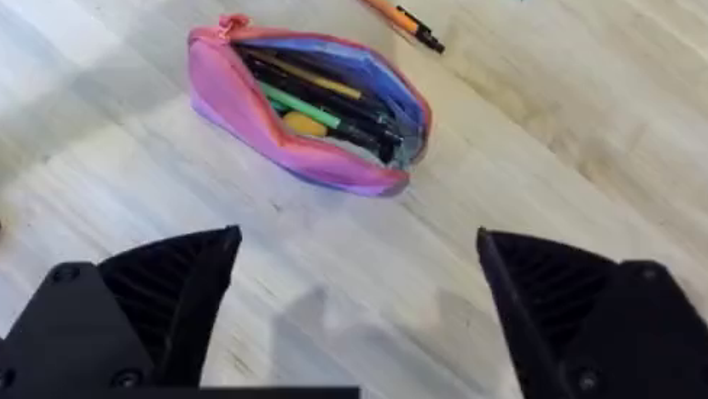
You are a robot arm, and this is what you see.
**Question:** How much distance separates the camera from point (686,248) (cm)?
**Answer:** It's 50.8 cm away.

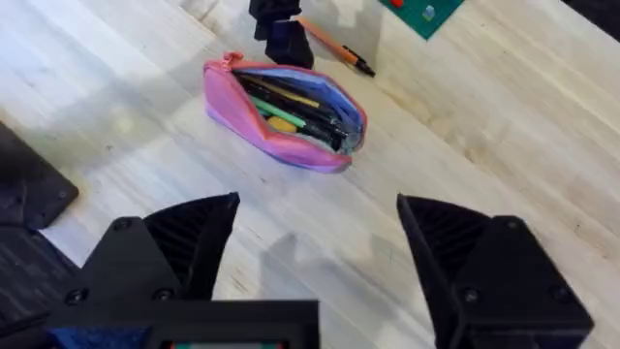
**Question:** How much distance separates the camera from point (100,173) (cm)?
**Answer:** It's 48.2 cm away.

